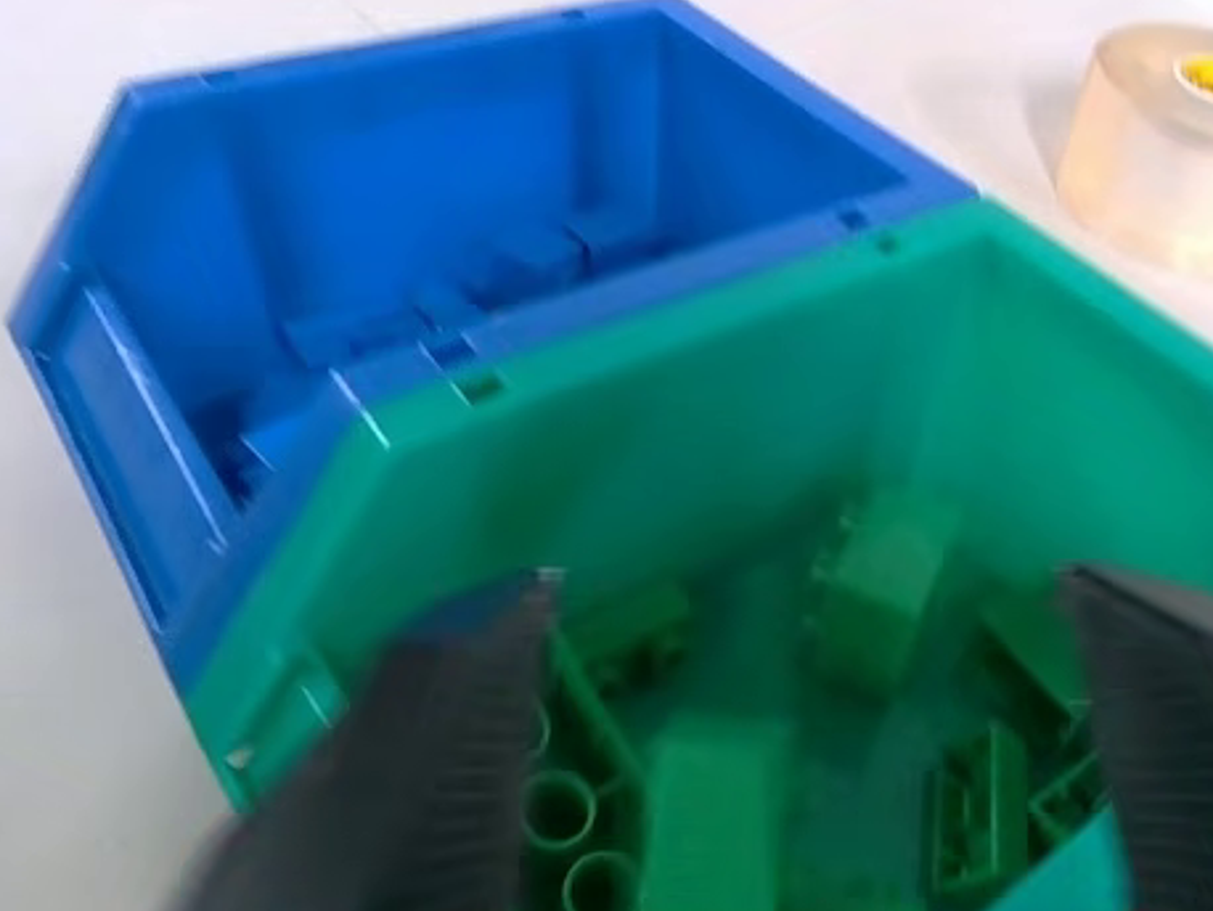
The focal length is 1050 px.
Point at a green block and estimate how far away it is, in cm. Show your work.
Pixel: (981, 769)
Edges: (978, 901), (983, 732)
Size in the image = √((983 − 978)² + (901 − 732)²) = 169 px
Actual size ≈ 3.2 cm
Depth = focal length × actual size / size in the image = 1050 × 3.2 / 169 = 19.9 cm
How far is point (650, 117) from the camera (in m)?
0.290
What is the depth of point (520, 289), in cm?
29.3
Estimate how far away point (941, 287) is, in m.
0.215
